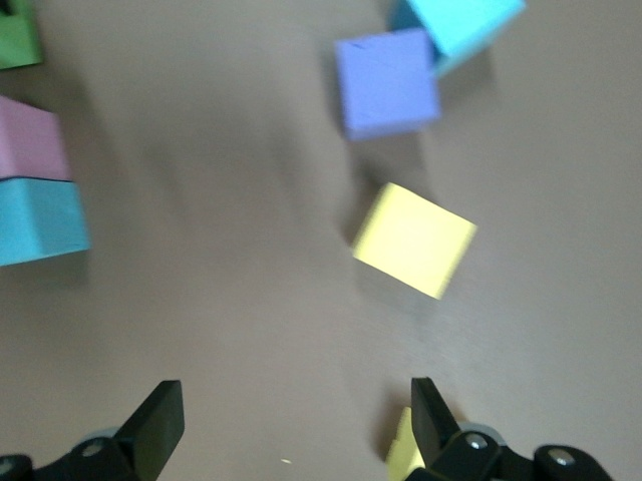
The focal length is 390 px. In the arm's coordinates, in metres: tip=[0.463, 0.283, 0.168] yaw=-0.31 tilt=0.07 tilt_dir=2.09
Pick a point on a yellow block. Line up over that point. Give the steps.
Yellow block: at (404, 451)
Where the gripper would land: (319, 297)
Offset right in the image ≈ 0.070 m
Offset up in the image ≈ -0.124 m
Image right, in the arm's axes = (cos(yaw), sin(yaw)) = (cos(-0.31), sin(-0.31)) = (0.952, -0.305)
Image up, in the arm's axes = (-sin(yaw), cos(yaw)) = (0.305, 0.952)
Move = offset right × image right + offset up × image up = 0.070 × (0.952, -0.305) + (-0.124) × (0.305, 0.952) = (0.029, -0.139) m
Goal = tip + move = (0.463, 0.283) + (0.029, -0.139) = (0.492, 0.144) m
Distance to move = √(0.029² + (-0.139)²) = 0.142 m
Lined up before moving (within 0.02 m)? 0.142 ≥ 0.02, so no
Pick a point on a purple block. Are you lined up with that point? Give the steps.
Purple block: at (386, 82)
Where the gripper would land: (319, 297)
Offset right in the image ≈ 0.051 m
Offset up in the image ≈ 0.160 m
Image right, in the arm's axes = (cos(yaw), sin(yaw)) = (cos(-0.31), sin(-0.31)) = (0.952, -0.305)
Image up, in the arm's axes = (-sin(yaw), cos(yaw)) = (0.305, 0.952)
Move = offset right × image right + offset up × image up = 0.051 × (0.952, -0.305) + 0.160 × (0.305, 0.952) = (0.097, 0.137) m
Goal = tip + move = (0.463, 0.283) + (0.097, 0.137) = (0.560, 0.420) m
Distance to move = √(0.097² + 0.137²) = 0.168 m
Lined up (within 0.02 m)? 0.168 ≥ 0.02, so no
